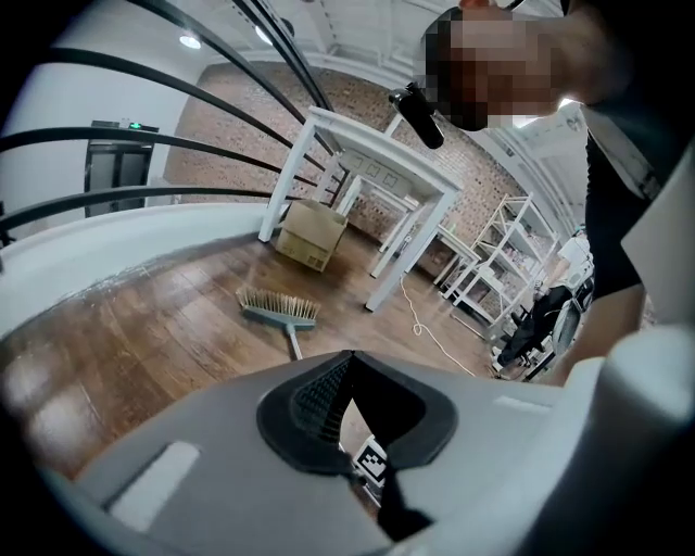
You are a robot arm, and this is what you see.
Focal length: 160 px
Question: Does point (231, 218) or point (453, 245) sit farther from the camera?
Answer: point (453, 245)

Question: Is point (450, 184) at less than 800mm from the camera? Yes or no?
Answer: Yes

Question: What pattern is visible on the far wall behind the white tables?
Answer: The far wall has a brick pattern.

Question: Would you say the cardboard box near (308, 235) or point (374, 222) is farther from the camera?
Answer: point (374, 222)

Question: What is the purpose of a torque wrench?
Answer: A torque wrench is used to tighten a fastener to a specified torque.

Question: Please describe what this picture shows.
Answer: The picture shows a wide-angle view over a gripper in an indoor room with a wooden floor, a broom, a cardboard box, white tables and shelves, and people on the right side.

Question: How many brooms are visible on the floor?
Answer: One broom.

